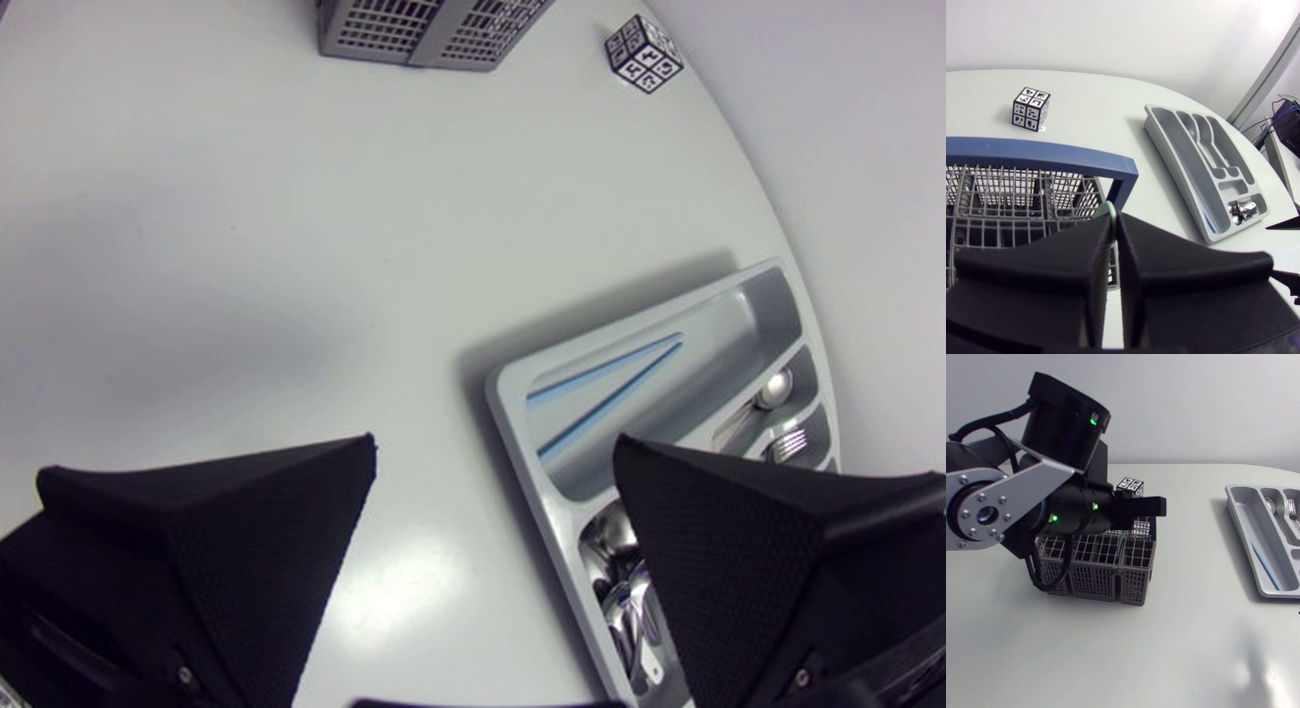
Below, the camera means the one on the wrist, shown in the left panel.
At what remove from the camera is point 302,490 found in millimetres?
76

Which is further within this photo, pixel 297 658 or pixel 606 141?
pixel 606 141

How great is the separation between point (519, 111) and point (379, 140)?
5.08 inches

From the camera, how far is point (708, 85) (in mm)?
550

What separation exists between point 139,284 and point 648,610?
0.36 meters

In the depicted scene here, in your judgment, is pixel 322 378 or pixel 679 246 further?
pixel 679 246

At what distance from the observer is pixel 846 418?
550mm

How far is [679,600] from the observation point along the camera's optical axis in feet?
0.23

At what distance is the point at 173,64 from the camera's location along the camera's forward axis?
19.2cm

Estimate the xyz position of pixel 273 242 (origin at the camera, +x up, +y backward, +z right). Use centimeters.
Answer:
(5.6, -20.9, -10.3)

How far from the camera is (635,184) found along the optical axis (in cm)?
36.5

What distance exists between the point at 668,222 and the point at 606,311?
0.14 m

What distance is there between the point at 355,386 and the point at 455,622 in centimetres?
13.5

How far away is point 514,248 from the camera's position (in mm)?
279

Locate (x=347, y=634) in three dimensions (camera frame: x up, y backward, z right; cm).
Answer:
(-13.7, -18.2, -6.3)

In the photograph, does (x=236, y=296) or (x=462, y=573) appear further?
(x=462, y=573)

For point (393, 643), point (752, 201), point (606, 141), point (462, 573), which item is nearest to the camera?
point (393, 643)

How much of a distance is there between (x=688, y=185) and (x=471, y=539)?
408 mm

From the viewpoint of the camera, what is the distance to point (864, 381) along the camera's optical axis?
1.667 ft

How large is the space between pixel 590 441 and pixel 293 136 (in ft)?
0.85

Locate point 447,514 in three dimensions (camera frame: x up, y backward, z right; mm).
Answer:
(-83, -221, -13)

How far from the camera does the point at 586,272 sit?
30.5 cm

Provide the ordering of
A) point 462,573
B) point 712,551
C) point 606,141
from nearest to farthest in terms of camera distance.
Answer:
point 712,551
point 462,573
point 606,141
